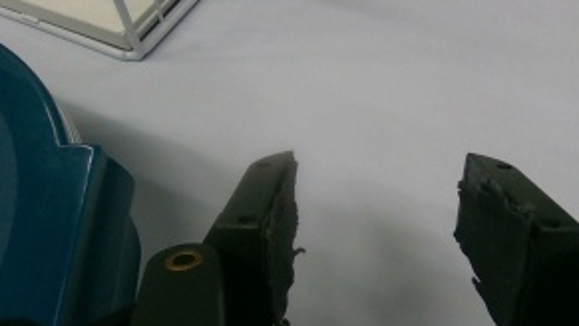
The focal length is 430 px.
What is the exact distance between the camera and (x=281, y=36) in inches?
8.59

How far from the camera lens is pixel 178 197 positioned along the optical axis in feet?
0.562

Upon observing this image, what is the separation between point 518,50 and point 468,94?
0.045 metres

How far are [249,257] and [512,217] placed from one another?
48 mm

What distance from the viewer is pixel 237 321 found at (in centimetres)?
7.7

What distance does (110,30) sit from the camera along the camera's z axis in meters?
0.205

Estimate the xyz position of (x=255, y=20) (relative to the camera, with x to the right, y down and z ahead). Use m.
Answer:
(-0.017, -0.072, 0.224)

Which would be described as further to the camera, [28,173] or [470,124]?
[470,124]

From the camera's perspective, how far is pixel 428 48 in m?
0.213

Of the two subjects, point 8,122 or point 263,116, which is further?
point 263,116

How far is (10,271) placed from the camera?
9.3 cm

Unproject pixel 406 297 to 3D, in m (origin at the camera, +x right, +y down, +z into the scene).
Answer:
(0.041, 0.047, 0.148)

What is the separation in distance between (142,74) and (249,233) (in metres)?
0.155

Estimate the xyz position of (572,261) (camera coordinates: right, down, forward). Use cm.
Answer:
(4.7, 1.6, 6.7)

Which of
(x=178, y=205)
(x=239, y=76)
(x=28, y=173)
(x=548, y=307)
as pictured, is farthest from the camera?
(x=239, y=76)

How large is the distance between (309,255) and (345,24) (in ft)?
0.412

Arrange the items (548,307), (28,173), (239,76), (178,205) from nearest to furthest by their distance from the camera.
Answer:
1. (548,307)
2. (28,173)
3. (178,205)
4. (239,76)

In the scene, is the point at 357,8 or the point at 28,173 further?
the point at 357,8

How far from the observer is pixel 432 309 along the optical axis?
0.145m

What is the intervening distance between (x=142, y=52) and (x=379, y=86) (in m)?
0.110

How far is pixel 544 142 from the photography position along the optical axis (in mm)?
181

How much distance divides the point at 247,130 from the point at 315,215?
4.9cm

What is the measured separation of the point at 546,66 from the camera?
0.205 metres
